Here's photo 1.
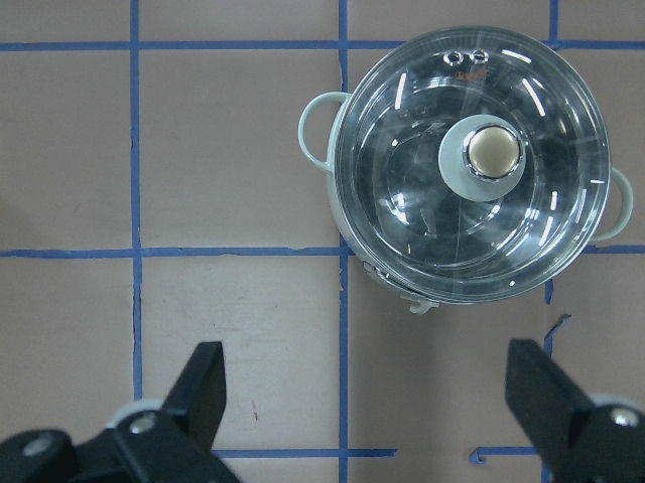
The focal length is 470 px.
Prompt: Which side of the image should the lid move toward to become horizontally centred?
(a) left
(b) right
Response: a

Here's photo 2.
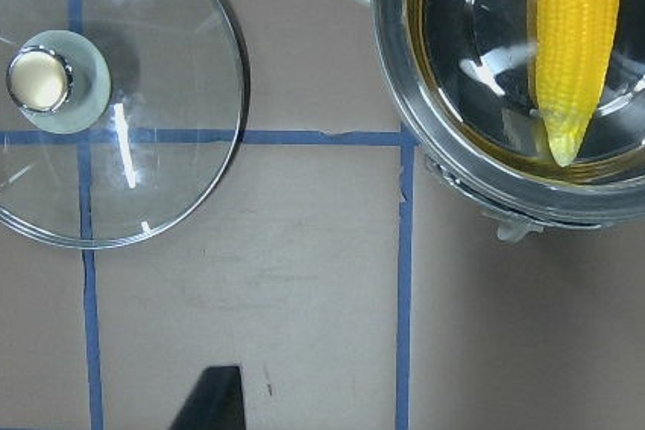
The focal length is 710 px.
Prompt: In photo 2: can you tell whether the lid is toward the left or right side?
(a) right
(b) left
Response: b

